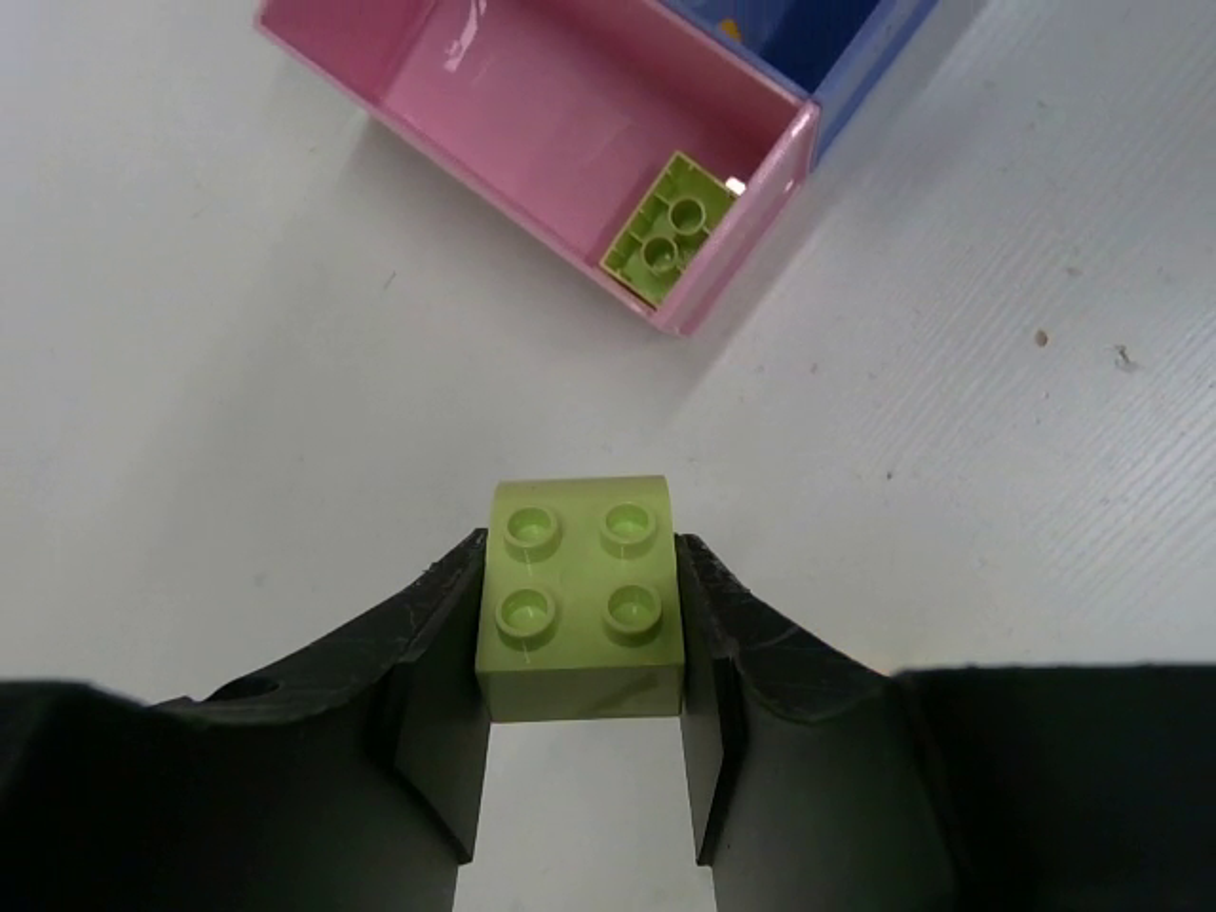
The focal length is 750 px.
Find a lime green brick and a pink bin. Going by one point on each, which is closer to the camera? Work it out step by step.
Lime green brick: pixel (580, 637), depth ~ 11.5 cm
Pink bin: pixel (555, 103), depth ~ 28.5 cm
Depths: 11.5 < 28.5
Answer: lime green brick
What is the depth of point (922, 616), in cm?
28.0
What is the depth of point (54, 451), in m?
0.361
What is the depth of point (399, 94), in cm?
29.7
